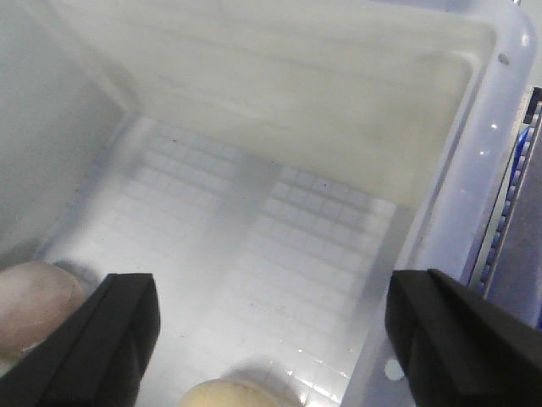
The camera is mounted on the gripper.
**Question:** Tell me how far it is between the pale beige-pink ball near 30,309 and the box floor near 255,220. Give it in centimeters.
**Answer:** 19.5 cm

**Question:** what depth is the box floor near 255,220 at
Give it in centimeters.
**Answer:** 39.3 cm

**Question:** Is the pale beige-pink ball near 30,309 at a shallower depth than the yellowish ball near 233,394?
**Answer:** no

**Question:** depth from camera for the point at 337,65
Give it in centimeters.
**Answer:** 25.1 cm

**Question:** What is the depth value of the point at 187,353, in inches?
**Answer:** 13.7 in

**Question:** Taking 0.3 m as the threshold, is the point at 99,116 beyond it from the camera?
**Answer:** yes

